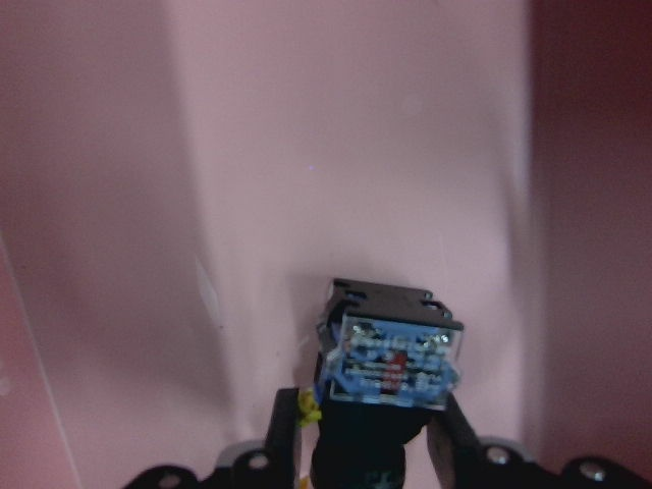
- Would you say the spot at pixel (19, 200) lies more than 30 centimetres from where the camera is? Reply YES or NO.
- NO
- What's the depth of the spot at pixel (626, 391) in this frame? No need to be exact. Don't use digits.
- Seventeen centimetres
- So how far away from us is the spot at pixel (575, 210) in this picture? No need to be exact. Don't use digits.
- Fifteen centimetres
- The spot at pixel (387, 356) is how far from the camera? No need to be exact. Don't use digits.
- Twelve centimetres
